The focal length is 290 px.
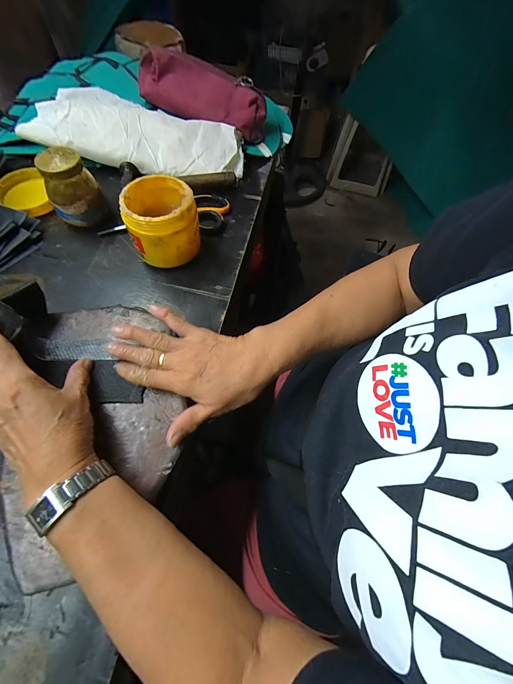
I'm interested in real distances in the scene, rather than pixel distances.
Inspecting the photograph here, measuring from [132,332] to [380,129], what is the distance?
1740 mm

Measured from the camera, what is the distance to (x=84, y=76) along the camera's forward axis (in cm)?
53.0

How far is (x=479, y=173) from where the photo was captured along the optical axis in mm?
1450

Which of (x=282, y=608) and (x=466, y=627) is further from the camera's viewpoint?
(x=282, y=608)

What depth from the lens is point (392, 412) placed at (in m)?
0.21

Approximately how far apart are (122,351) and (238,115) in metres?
0.48

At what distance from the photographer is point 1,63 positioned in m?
0.86

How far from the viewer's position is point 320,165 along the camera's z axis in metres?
1.76

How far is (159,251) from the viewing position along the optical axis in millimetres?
380

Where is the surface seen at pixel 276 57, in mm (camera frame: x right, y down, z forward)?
(118, -1708, 1720)

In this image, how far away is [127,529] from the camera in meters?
0.22

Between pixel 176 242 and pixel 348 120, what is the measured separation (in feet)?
4.95

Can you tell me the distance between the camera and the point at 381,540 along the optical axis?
6.60 inches

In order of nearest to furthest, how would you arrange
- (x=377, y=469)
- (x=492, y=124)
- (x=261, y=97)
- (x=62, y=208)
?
(x=377, y=469)
(x=62, y=208)
(x=261, y=97)
(x=492, y=124)

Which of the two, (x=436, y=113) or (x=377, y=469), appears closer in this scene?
(x=377, y=469)

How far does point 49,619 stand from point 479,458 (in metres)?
0.34

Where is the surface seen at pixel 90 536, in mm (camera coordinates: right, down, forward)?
(-122, 142, 209)

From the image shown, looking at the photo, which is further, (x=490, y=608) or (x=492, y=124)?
(x=492, y=124)

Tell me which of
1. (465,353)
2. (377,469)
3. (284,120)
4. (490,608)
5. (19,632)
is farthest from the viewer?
(284,120)

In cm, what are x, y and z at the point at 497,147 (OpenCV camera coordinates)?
(115.8, -93.2, 137.6)

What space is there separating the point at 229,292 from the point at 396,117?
166.4 centimetres

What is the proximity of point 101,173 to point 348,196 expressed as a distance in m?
1.48

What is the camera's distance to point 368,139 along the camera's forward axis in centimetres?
162.7
